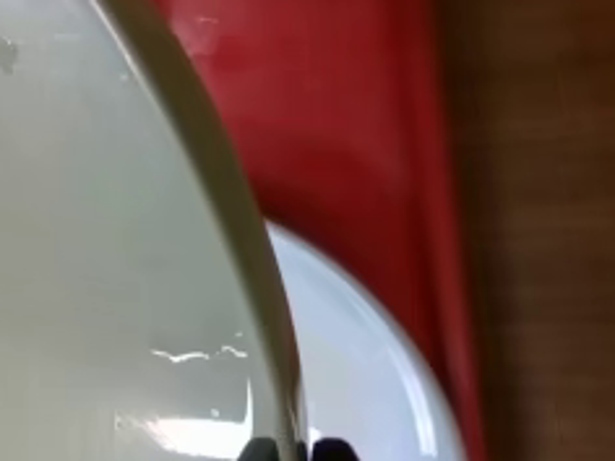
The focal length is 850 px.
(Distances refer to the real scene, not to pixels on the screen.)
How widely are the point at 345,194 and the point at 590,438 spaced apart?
101mm

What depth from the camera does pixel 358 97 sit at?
0.237 m

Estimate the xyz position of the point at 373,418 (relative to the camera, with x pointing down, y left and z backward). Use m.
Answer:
(0.059, -0.021, -0.274)

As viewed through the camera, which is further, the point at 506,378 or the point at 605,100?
the point at 506,378

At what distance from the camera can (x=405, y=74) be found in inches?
9.04

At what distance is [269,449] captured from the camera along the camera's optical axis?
88mm

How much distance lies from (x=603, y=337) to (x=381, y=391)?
6.9 centimetres

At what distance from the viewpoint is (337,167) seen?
0.812 feet

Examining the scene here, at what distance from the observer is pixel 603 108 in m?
0.217

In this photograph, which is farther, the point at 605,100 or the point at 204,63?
the point at 204,63

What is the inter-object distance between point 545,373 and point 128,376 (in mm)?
167

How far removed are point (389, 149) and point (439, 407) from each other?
0.078m

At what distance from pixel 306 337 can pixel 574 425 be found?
0.084 m

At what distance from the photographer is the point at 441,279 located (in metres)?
0.240

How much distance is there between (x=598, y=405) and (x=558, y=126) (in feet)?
0.273

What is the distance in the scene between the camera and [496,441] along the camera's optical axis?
264 millimetres

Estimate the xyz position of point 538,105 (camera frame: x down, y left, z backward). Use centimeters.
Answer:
(-3.3, -6.1, -22.2)

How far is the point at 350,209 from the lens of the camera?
0.824 ft

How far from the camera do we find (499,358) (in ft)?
0.831

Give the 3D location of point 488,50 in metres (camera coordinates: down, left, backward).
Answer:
(-0.048, -0.048, -0.221)
